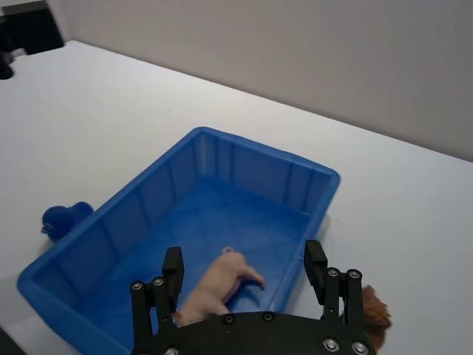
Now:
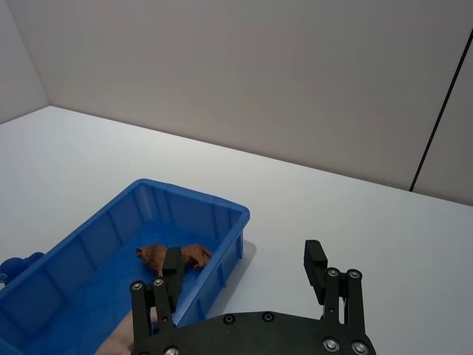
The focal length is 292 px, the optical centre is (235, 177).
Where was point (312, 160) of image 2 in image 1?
[382, 124]
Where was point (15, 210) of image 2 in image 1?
[47, 152]
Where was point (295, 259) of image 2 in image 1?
[376, 235]
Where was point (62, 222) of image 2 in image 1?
[102, 170]
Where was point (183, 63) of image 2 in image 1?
out of view
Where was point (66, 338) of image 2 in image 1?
[124, 302]
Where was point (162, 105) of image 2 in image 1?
[208, 47]
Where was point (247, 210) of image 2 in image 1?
[337, 174]
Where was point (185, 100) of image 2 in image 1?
[239, 43]
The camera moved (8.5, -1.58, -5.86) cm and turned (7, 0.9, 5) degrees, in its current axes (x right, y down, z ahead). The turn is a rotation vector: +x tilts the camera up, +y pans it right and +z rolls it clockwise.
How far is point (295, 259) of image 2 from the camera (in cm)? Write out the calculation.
Same point in image 1: (376, 235)
Lens distortion: small
Corrected for the turn = (376, 235) rotated by (-7, -0.9, -5) degrees = (381, 260)
Parallax in x = 381 - 295 = 86 px
Pixels from centre = 381 - 235 = 146 px
Depth = (focal length * move right - pixels from centre * move ahead) / parallax = (292 * 8.5 - 146 * (-5.86)) / 86 = (2482 - (-855.56)) / 86 = 3337.56 / 86 = 38.8 cm
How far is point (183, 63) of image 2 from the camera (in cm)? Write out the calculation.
Same point in image 1: out of view, so can't triangulate
Depth: about 57.1 cm
